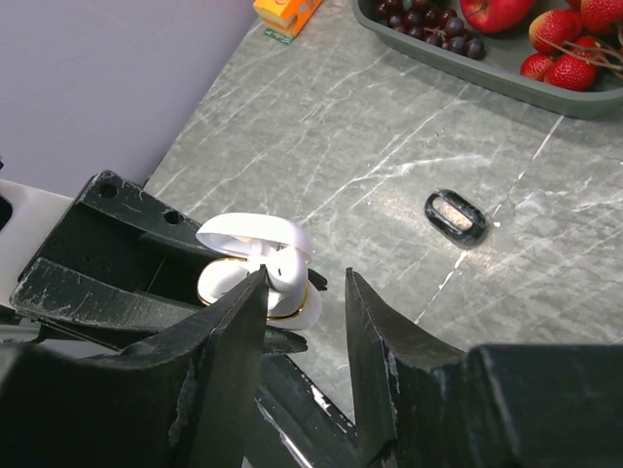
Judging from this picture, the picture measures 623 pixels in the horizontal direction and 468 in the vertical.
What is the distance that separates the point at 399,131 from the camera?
0.47 m

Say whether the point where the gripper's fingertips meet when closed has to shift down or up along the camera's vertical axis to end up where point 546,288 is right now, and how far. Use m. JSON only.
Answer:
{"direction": "down", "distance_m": 0.034}

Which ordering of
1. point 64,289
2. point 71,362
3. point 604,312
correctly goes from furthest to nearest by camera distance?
point 604,312 → point 64,289 → point 71,362

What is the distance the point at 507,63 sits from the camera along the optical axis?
0.42m

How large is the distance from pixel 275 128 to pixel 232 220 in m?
0.43

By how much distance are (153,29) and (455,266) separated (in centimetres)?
55.6

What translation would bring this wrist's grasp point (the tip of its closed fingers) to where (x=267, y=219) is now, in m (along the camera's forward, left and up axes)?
(0.004, 0.015, 0.023)

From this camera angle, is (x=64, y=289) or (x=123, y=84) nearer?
(x=64, y=289)

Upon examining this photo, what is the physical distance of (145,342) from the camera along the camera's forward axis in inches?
3.17

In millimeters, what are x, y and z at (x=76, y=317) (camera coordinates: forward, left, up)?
(161, 103, -36)

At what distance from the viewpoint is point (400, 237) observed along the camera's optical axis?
0.43m

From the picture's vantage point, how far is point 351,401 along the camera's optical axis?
40.6 centimetres

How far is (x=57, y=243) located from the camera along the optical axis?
17.7 cm

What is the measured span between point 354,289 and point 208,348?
0.185 ft

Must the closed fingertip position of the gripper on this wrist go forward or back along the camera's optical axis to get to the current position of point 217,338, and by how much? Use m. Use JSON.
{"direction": "back", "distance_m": 0.067}

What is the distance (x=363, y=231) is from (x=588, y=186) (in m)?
0.23

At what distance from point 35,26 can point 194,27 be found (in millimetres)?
221

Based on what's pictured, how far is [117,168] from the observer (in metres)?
0.65

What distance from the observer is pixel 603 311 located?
0.33 metres

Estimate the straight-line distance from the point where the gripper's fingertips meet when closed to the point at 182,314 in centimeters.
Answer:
6.0

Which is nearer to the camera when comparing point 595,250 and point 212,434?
point 212,434

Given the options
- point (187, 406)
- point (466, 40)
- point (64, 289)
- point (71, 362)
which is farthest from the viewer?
point (466, 40)

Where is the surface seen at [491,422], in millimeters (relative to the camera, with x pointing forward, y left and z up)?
(31, -14, -16)

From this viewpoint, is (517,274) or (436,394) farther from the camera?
(517,274)

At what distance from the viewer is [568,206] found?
363 millimetres

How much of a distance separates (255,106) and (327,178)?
192mm

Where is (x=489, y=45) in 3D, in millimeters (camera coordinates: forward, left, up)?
(437, -197, 215)
